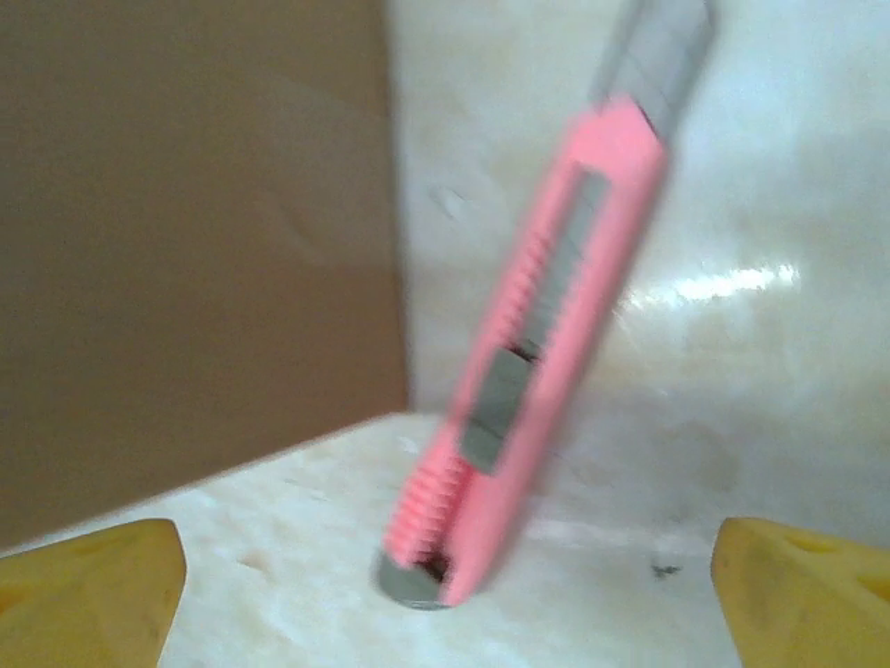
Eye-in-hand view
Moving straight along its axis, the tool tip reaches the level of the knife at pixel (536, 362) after 0.056 metres.
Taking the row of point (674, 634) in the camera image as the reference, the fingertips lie above it.
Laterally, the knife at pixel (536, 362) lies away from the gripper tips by 0.023 metres right.
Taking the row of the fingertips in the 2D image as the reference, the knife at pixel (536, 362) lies above it.
